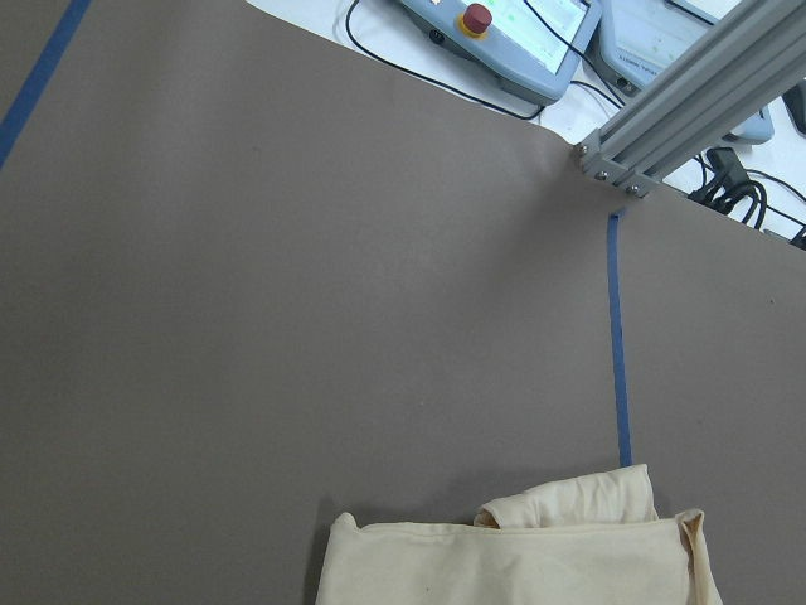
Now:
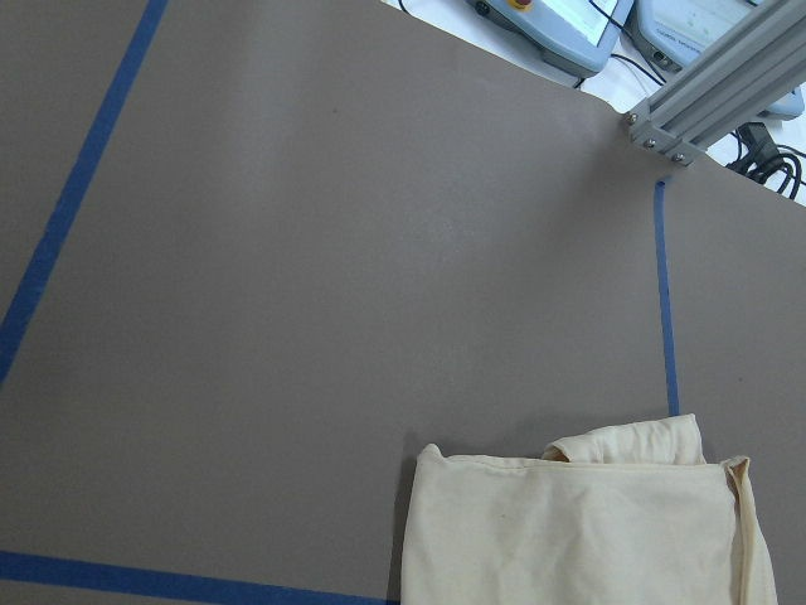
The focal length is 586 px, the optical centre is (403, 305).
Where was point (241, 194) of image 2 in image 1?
[142, 240]
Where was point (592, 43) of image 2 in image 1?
[551, 71]
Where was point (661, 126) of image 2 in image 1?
[613, 158]
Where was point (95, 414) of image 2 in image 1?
out of view
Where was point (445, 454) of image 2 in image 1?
[361, 523]
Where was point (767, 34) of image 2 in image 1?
[712, 65]
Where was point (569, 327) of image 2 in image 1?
[510, 374]
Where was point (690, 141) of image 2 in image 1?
[644, 173]
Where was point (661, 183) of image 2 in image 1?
[615, 216]
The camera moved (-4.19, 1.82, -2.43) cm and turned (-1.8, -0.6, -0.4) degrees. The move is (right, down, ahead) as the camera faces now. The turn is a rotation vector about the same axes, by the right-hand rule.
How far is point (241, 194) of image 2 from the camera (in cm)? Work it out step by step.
Same point in image 1: (142, 240)
Lens distortion: small
Without the rotation = (142, 240) rotated by (1.8, 0.6, 0.4) degrees = (149, 220)
Parallax in x = 149 − 241 = -92 px
Pixels from centre = 149 − 403 = -254 px
Depth = (focal length × move right − pixels from centre × move ahead) / parallax = (586 × (-4.19) − (-254) × (-2.43)) / (-92) = (-2455.34 − 617.22) / (-92) = -3072.56 / (-92) = 33.4 cm
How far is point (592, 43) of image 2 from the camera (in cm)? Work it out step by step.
Same point in image 1: (551, 71)
Lens distortion: small
Without the rotation = (551, 71) rotated by (1.8, 0.6, 0.4) degrees = (561, 50)
Parallax in x = 561 − 592 = -31 px
Pixels from centre = 561 − 403 = 158 px
Depth = (focal length × move right − pixels from centre × move ahead) / parallax = (586 × (-4.19) − 158 × (-2.43)) / (-31) = (-2455.34 − (-383.94)) / (-31) = -2071.4 / (-31) = 66.8 cm
